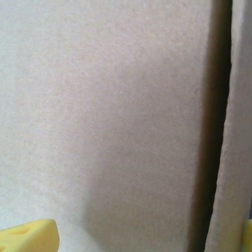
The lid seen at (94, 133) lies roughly 5.1 cm from the fingertips.
